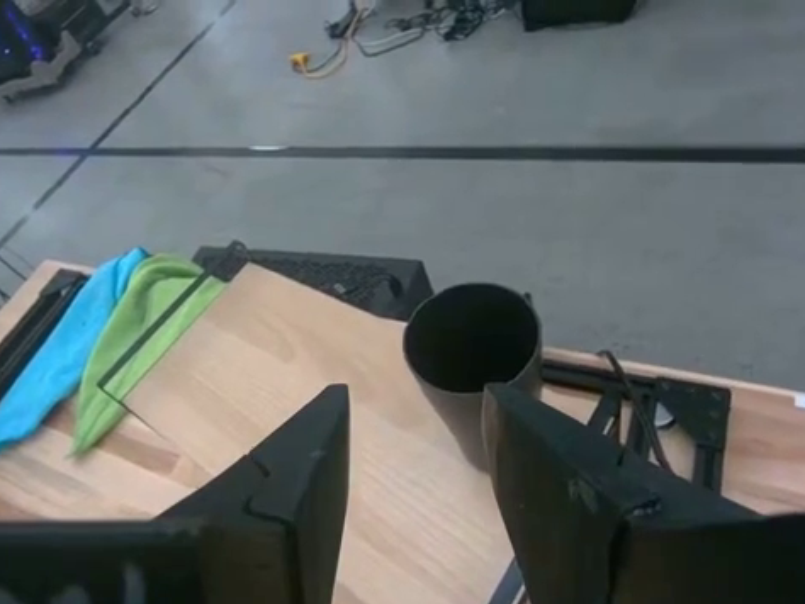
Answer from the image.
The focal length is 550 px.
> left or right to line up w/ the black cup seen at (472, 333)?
Right, I think.
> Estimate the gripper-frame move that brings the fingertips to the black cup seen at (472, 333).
Go 2.3 in to the right, 3.2 in down and 9.0 in forward.
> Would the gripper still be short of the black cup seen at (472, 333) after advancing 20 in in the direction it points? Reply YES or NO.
NO
